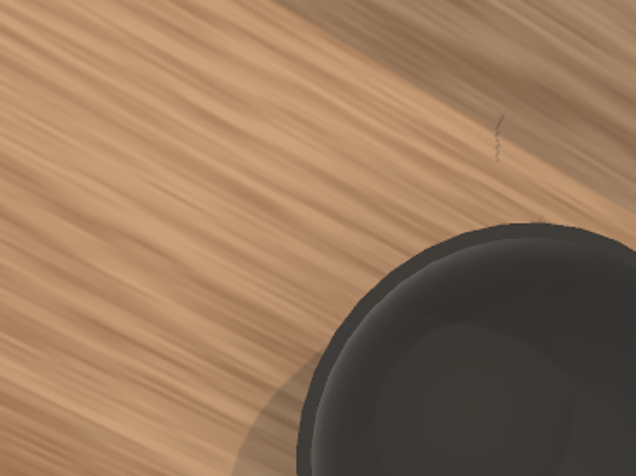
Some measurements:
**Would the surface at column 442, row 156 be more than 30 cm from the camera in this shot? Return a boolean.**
false

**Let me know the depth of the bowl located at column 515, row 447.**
21.2 cm

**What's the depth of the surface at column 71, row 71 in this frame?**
19.3 cm

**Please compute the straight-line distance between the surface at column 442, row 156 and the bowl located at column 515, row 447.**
7.0 cm

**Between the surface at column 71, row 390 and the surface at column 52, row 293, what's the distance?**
2.2 cm

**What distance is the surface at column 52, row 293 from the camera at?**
19.4 cm

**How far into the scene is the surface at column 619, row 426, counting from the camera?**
21.0 cm

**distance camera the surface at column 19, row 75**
19.1 cm

